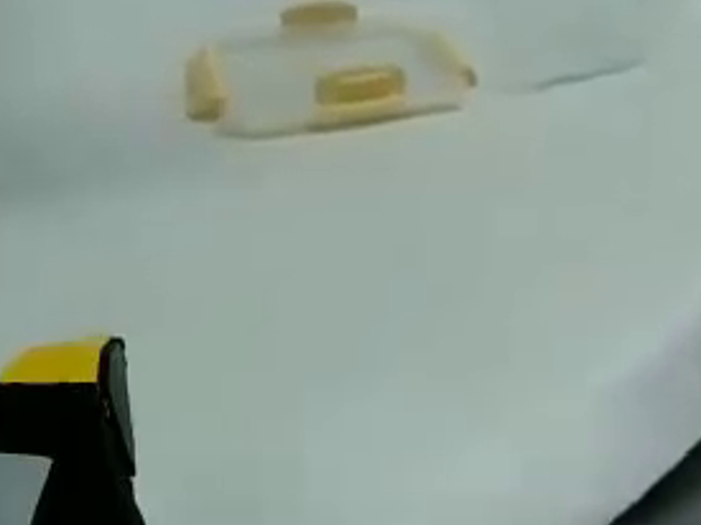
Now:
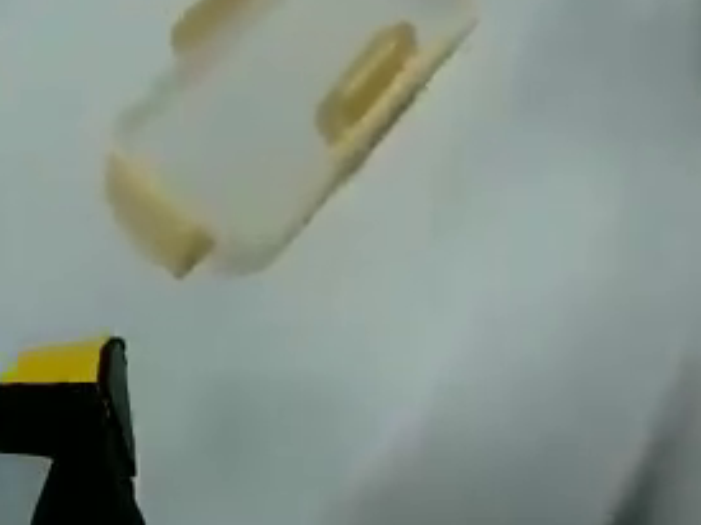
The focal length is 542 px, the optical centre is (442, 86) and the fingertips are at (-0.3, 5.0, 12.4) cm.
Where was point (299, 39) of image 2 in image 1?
[348, 59]
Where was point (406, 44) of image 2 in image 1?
[395, 81]
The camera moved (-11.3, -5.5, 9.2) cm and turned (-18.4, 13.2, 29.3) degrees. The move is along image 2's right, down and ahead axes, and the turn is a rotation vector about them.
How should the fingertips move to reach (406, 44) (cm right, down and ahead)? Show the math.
In image 1: (395, 81)
Lens distortion: small
Corrected for the turn = (395, 81) rotated by (18.4, -13.2, -29.3) degrees = (221, -36)
Parallax in x = 221 - 406 = -185 px
Pixels from centre = 221 - 442 = -221 px
Depth = (focal length × move right - pixels from centre × move ahead) / parallax = (542 × (-11.3) - (-221) × 9.2) / (-185) = (-6124.6 - (-2033.2)) / (-185) = -4091.4 / (-185) = 22.1 cm
Right of the camera = (x - centre x) × depth / focal length = (406 - 442) × 22.1 / 542 = -1.5 cm
Down from the camera = (y - centre y) × depth / focal length = (44 - 86) × 22.1 / 542 = -1.7 cm
Offset = (right, down, depth) - fingertips = (-1.5, -1.7, 22.1) - (-0.3, 5.0, 12.4) = (-1.2, -6.7, 9.7) cm
Between the fingers? no
